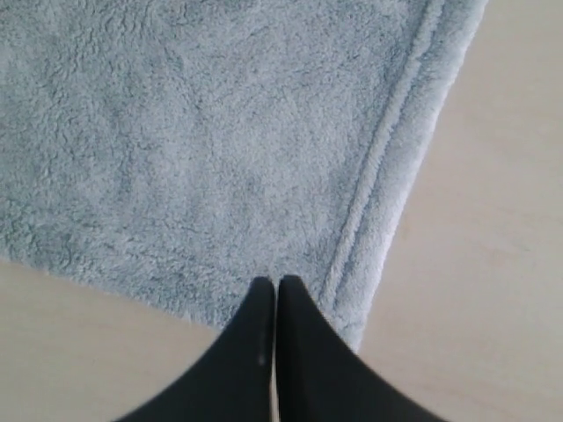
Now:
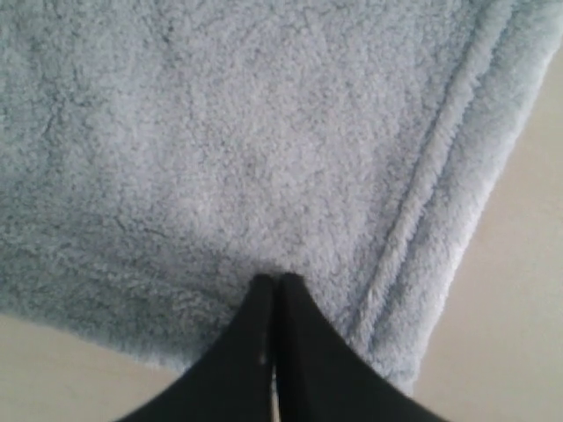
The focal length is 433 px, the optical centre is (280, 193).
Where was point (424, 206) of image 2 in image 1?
[364, 208]
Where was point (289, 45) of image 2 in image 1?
[274, 108]
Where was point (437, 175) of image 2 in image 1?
[371, 188]
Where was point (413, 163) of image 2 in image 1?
[355, 181]
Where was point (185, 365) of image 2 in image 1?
[207, 319]
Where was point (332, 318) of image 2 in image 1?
[307, 285]
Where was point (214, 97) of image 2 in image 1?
[226, 141]
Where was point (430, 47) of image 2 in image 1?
[361, 108]
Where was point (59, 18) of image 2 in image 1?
[132, 96]
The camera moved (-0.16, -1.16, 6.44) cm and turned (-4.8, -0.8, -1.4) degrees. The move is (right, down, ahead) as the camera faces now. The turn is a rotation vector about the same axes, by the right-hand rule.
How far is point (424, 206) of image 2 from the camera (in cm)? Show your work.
Match in image 1: (364, 208)
Lens distortion: small
Corrected for the turn = (364, 208) rotated by (4.8, 0.8, 1.4) degrees = (370, 174)
Parallax in x = 370 - 424 = -54 px
Pixels from centre = 370 - 280 = 90 px
Depth = (focal length * move right - pixels from centre * move ahead) / parallax = (433 * (-0.16) - 90 * 6.44) / (-54) = (-69.28 - 579.6) / (-54) = -648.88 / (-54) = 12.0 cm
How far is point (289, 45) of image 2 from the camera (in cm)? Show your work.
Match in image 1: (274, 108)
Lens distortion: small
Corrected for the turn = (274, 108) rotated by (4.8, 0.8, 1.4) degrees = (283, 70)
Parallax in y = 70 - 45 = 25 px
Pixels from centre = 70 - 193 = -123 px
Depth = (focal length * move down - pixels from centre * move ahead) / parallax = (433 * (-1.16) - (-123) * 6.44) / 25 = (-502.28 - (-792.12)) / 25 = 289.84 / 25 = 11.6 cm
